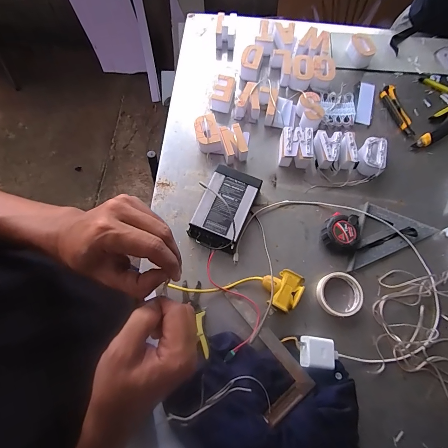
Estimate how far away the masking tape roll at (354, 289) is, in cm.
61.3
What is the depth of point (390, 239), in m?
0.661
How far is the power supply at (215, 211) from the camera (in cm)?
65.9
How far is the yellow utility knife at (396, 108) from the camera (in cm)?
78.5
